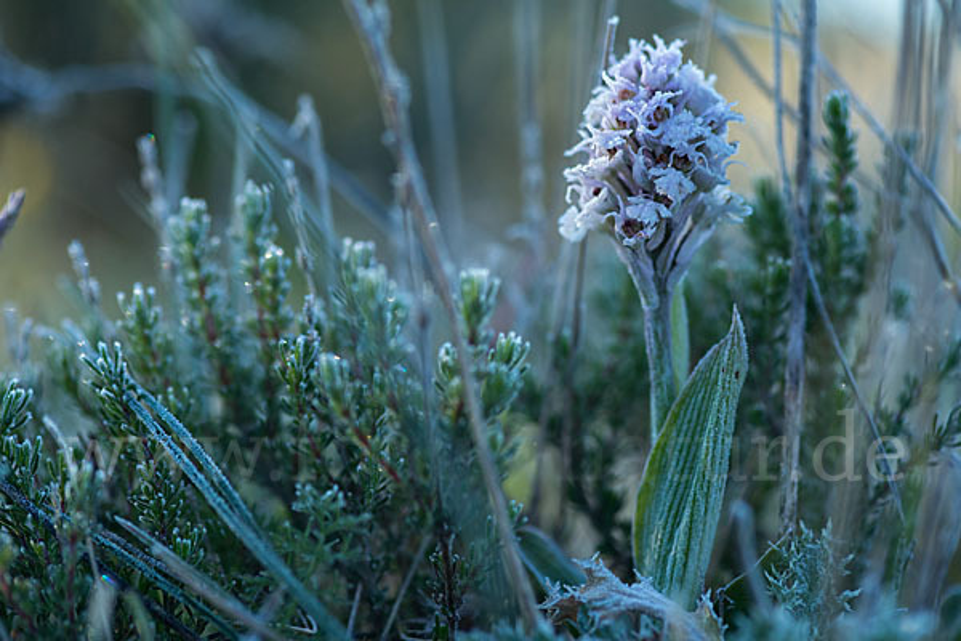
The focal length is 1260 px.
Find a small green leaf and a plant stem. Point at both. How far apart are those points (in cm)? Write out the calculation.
Small green leaf: at (689, 475), depth ≈ 22.6 cm
Plant stem: at (659, 356), depth ≈ 23.4 cm
Gap across the image ≈ 2.2 cm
Depth gap = 23.4 - 22.6 = 0.8 cm
Total distance = √(gap across the image² + depth gap²) = √(2.2² + 0.8²) = 2.3 cm
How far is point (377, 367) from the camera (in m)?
0.24
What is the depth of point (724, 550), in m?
0.27
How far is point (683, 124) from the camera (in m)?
0.22
